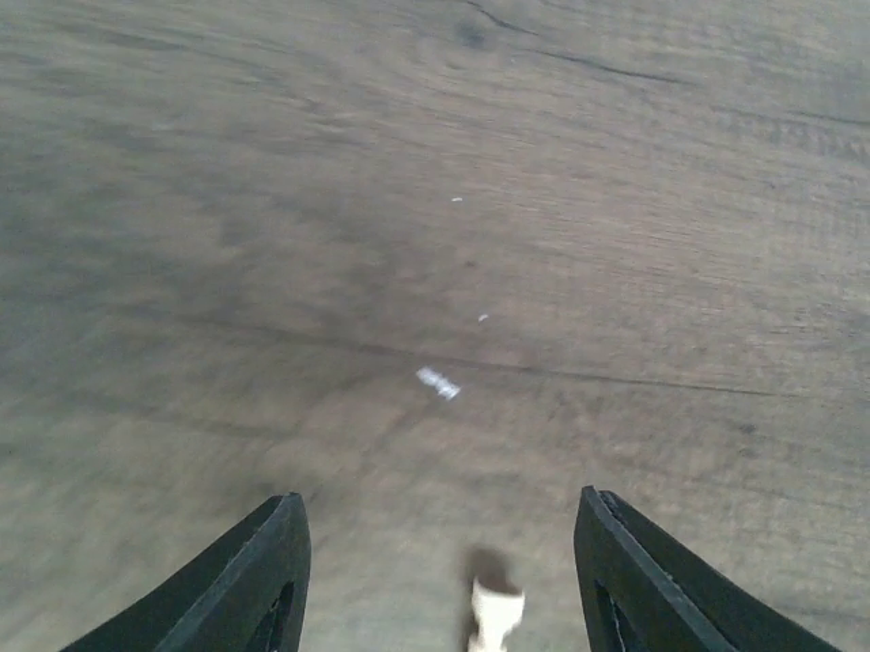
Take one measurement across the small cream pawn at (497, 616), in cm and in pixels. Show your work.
True span ≈ 1.5 cm
Edge pixels: (474, 615), (520, 618)
Span in pixels = √((520 − 474)² + (618 − 615)²) = 46 px
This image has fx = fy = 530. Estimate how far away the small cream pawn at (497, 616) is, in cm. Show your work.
Depth = focal length × true span / span in pixels = 530 × 1.5 / 46 = 17.3 cm
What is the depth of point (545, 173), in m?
0.21
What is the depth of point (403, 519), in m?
0.17
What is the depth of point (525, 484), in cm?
18.1
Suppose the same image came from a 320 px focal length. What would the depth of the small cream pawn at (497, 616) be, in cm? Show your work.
Depth = focal length × true span / span in pixels = 320 × 1.5 / 46 = 10.4 cm
